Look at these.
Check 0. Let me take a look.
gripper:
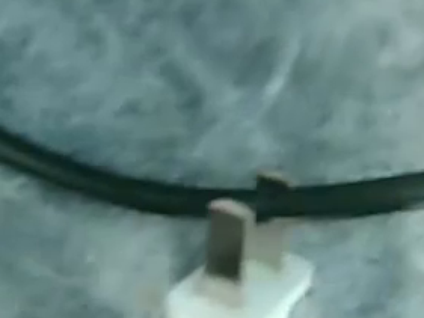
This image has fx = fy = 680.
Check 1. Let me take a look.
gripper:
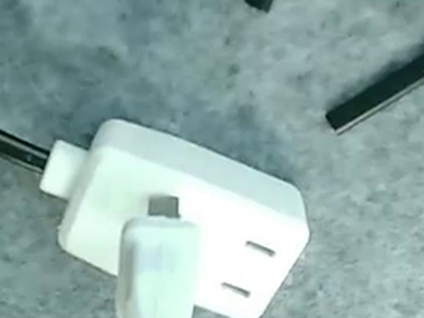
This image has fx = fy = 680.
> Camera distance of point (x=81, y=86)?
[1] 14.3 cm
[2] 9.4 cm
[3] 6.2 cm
[1]
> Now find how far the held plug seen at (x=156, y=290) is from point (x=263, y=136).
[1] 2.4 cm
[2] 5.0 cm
[2]
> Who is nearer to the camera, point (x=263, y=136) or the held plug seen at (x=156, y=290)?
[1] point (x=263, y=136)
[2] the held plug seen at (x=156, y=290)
[2]
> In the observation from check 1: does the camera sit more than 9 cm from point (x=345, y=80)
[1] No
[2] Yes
[2]
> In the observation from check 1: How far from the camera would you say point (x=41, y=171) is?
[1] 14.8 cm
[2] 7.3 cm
[1]
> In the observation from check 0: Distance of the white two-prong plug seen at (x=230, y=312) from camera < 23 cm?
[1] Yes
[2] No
[1]
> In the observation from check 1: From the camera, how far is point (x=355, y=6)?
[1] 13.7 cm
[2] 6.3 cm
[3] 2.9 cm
[1]
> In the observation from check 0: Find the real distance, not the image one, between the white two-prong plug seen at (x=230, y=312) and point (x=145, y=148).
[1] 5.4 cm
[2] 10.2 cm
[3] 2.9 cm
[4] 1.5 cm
[3]
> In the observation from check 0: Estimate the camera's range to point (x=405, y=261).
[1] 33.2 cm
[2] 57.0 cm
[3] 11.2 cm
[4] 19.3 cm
[3]
